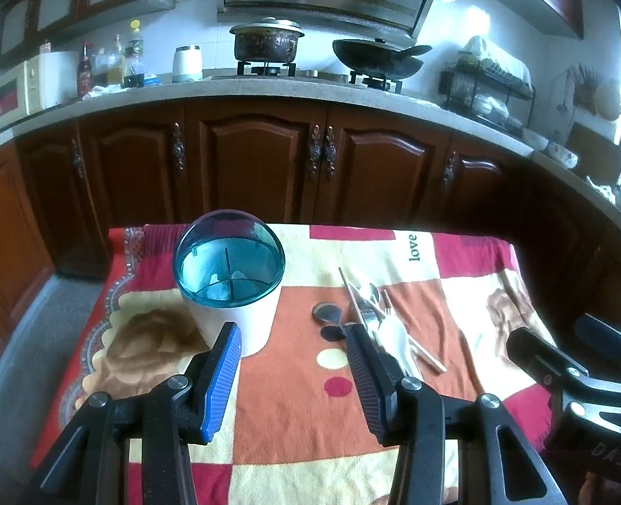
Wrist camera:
### How far is the spot at column 73, row 248 beyond the spot at column 203, row 308 as seen from the camera? [cm] Answer in JSON.
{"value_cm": 61.8}

### From the camera, how far is the spot at column 249, row 448? [cm] Answer in JSON.
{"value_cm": 22.9}

### Please verify whether the lens is less than 190 cm from the spot at column 105, row 220. Answer in JSON.
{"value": true}

